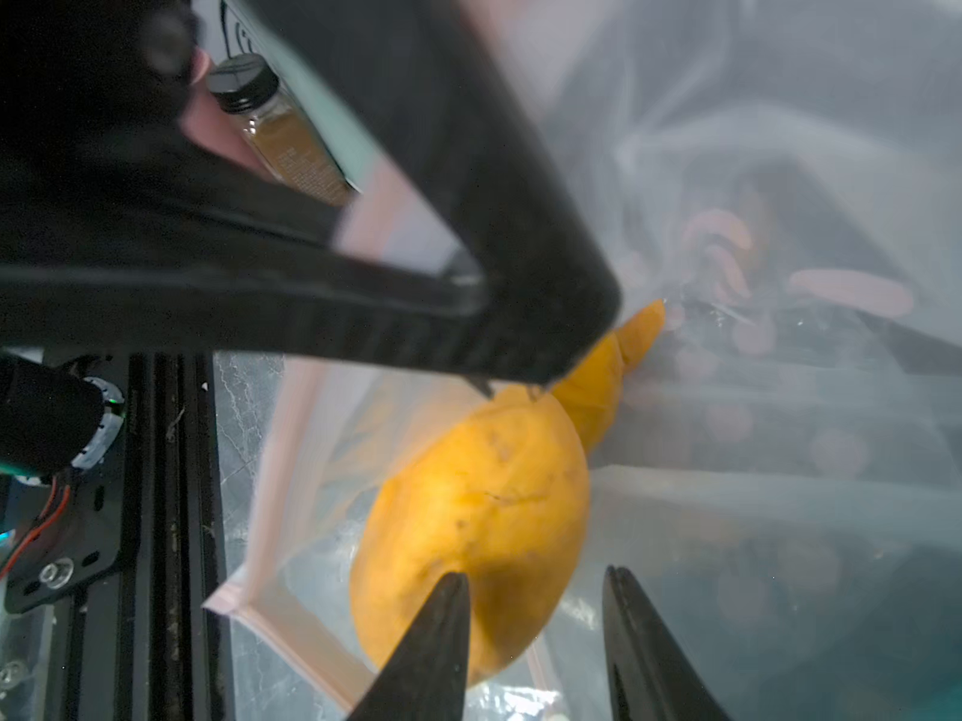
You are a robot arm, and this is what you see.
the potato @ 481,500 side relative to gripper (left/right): left
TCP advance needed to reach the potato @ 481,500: 9 mm
